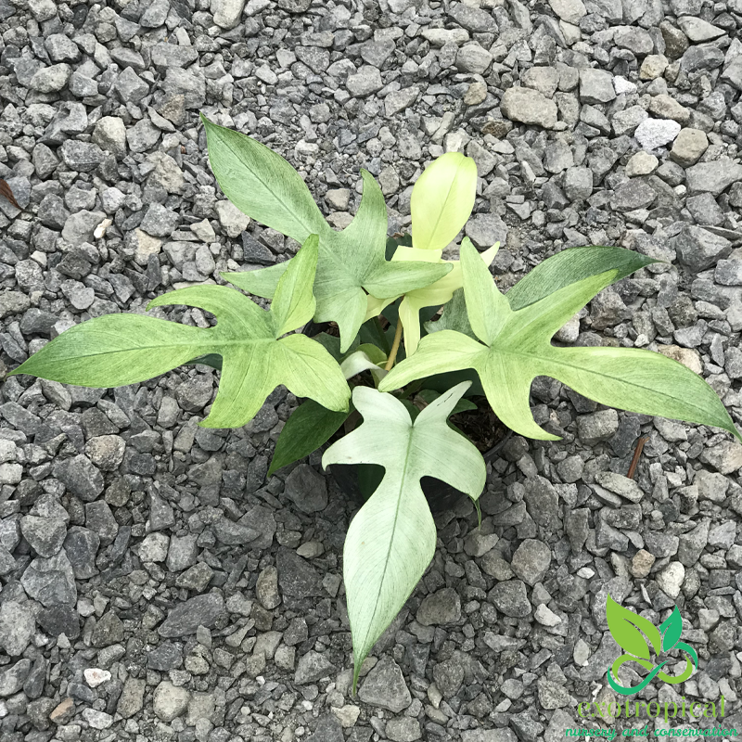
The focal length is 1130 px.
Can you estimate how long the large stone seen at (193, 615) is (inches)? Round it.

~2 inches

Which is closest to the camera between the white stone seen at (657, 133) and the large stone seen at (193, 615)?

the large stone

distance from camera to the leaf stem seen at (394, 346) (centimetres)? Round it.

~70 centimetres

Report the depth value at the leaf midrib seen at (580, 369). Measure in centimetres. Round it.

~60 centimetres

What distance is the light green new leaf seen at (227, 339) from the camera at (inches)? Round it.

~24 inches

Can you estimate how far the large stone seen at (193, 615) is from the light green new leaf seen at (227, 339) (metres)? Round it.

~0.22 metres

